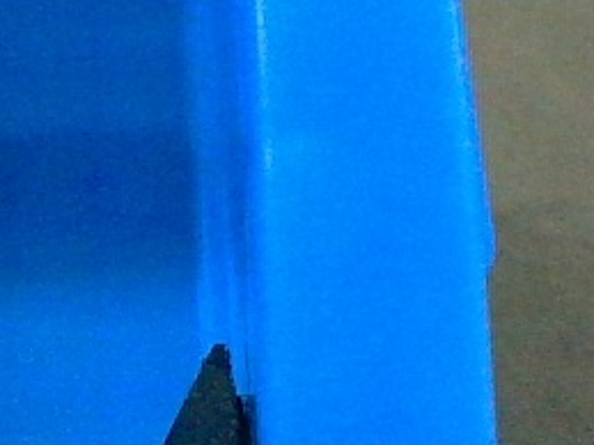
I need to know which is nearer the camera, the spot at pixel [352, 56] or the spot at pixel [131, 37].
spot at pixel [352, 56]
What depth would a depth sensor at the camera report for the spot at pixel [47, 432], in centimetres? Just the number.
20.6
Is the spot at pixel [271, 95] less than 10 centimetres out from the lens?
Yes
The spot at pixel [152, 356] and the spot at pixel [340, 120]: which of them is farther from the lens?
spot at pixel [152, 356]
Work out how far the spot at pixel [352, 56] is from the spot at pixel [407, 303]. Report lengths in centimetres. Just the number.
1.8
Straight-line distance, the spot at pixel [152, 356] to the spot at pixel [340, 120], in centimetres? Just the number.
15.7
So how far away from us is the spot at pixel [407, 303] in this picture, in centimetres? Just the number.
6.5
